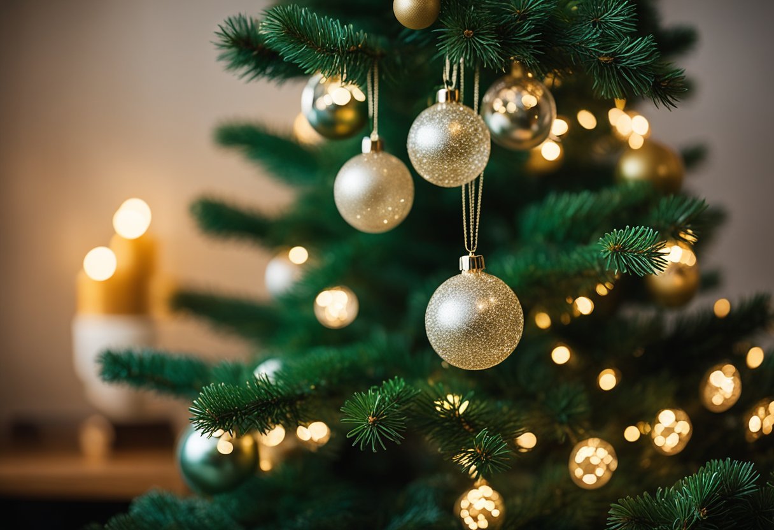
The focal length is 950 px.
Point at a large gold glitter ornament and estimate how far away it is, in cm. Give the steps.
Position in the image: (473, 318)
Endpoints: (470, 256), (476, 369)
Apparent size = √((476 − 470)² + (369 − 256)²) = 113 px
Physical size ≈ 6.5 cm
Distance from the camera = focal length × physical size / apparent size = 950 × 6.5 / 113 = 54.6 cm
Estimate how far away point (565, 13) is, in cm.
55.4
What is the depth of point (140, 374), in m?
0.656
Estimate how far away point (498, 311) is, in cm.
54.1
